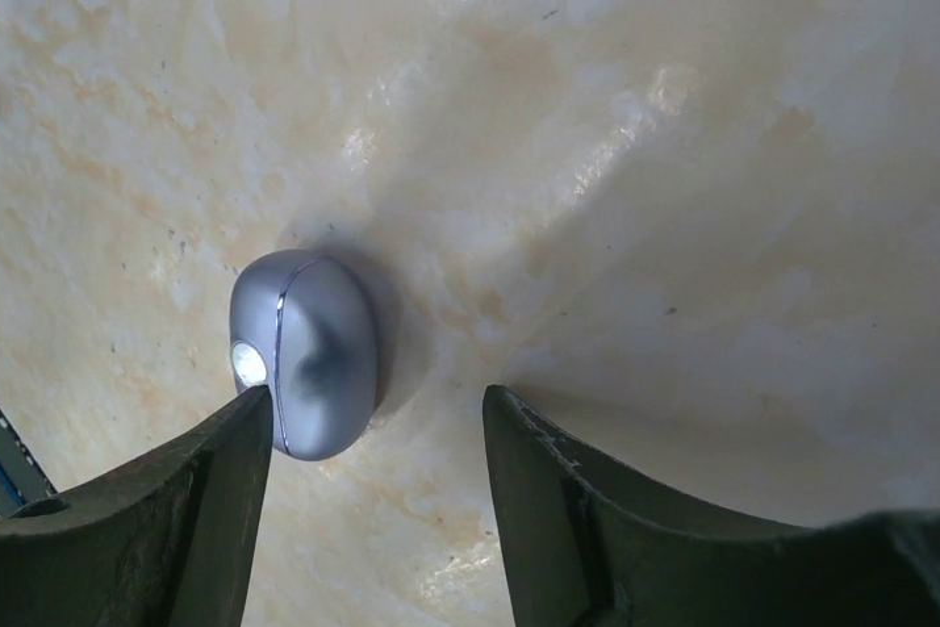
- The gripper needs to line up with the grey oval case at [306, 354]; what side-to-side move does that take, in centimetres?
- Best guess: 1.9 centimetres left.
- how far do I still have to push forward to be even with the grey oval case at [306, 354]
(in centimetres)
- About 0.8 centimetres along the axis.
